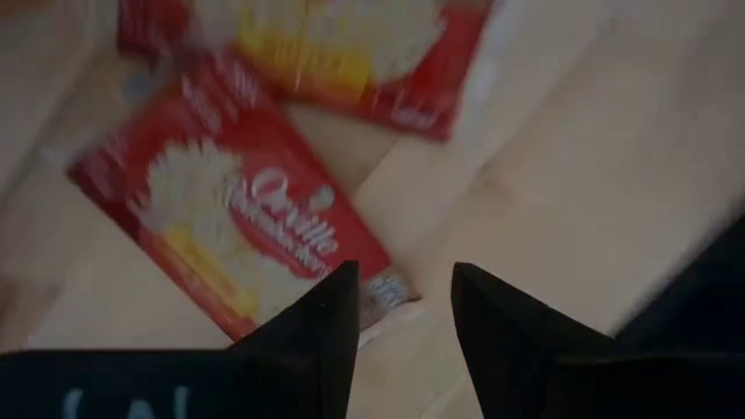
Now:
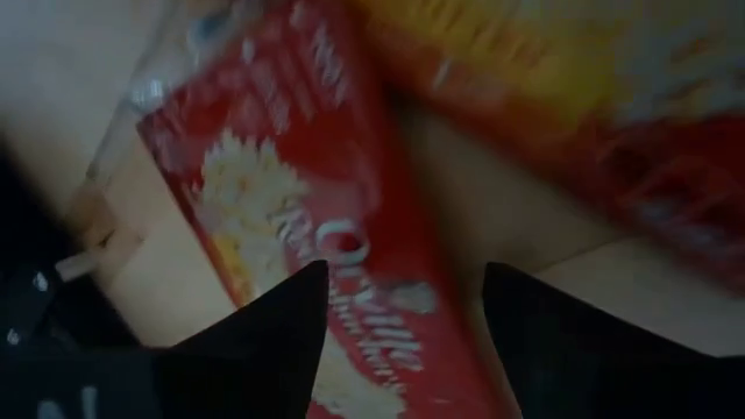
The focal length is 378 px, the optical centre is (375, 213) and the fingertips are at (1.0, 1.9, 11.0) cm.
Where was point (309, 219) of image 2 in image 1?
[245, 181]
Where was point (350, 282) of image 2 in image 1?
[282, 211]
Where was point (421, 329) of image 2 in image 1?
[331, 217]
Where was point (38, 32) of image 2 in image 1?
out of view
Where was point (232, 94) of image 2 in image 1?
[174, 119]
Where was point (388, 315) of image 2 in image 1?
[310, 220]
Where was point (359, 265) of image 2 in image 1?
[284, 196]
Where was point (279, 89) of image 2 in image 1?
[212, 107]
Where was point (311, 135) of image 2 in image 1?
[239, 128]
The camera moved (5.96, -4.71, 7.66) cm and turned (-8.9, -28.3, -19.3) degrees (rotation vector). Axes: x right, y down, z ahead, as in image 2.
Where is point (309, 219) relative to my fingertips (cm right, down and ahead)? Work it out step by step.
Same point in image 1: (245, 181)
Lens distortion: small
With the camera's turn undone = (245, 181) rotated by (8.9, 28.3, 19.3) degrees = (461, 113)
Parallax in x = 461 − 309 = 152 px
Pixels from centre = 461 − 375 = 86 px
Depth = (focal length × move right − pixels from centre × move ahead) ÷ parallax = (378 × 5.96 − 86 × 7.66) ÷ 152 = (2252.88 − 658.76) ÷ 152 = 1594.12 ÷ 152 = 10.5 cm
Right of the camera = (x − centre x) × depth ÷ focal length = (309 − 375) × 10.5 ÷ 378 = -1.8 cm
Down from the camera = (y − centre y) × depth ÷ focal length = (219 − 213) × 10.5 ÷ 378 = 0.2 cm
From the fingertips = (right, down, depth) − fingertips = (-1.8, 0.2, 10.5) − (1.0, 1.9, 11.0) = (-2.8, -1.7, -0.5) cm
Would closing now pinch that exact spot? maybe
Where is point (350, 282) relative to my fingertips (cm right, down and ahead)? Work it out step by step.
Same point in image 1: (282, 211)
Lens distortion: small
With the camera's turn undone = (282, 211) rotated by (8.9, 28.3, 19.3) degrees = (486, 152)
Parallax in x = 486 − 350 = 136 px
Pixels from centre = 486 − 375 = 111 px
Depth = (focal length × move right − pixels from centre × move ahead) ÷ parallax = (378 × 5.96 − 111 × 7.66) ÷ 136 = (2252.88 − 850.26) ÷ 136 = 1402.62 ÷ 136 = 10.3 cm
Right of the camera = (x − centre x) × depth ÷ focal length = (350 − 375) × 10.3 ÷ 378 = -0.7 cm
Down from the camera = (y − centre y) × depth ÷ focal length = (282 − 213) × 10.3 ÷ 378 = 1.9 cm
From the fingertips = (right, down, depth) − fingertips = (-0.7, 1.9, 10.3) − (1.0, 1.9, 11.0) = (-1.7, 0.0, -0.7) cm
Would closing now pinch that exact spot? yes
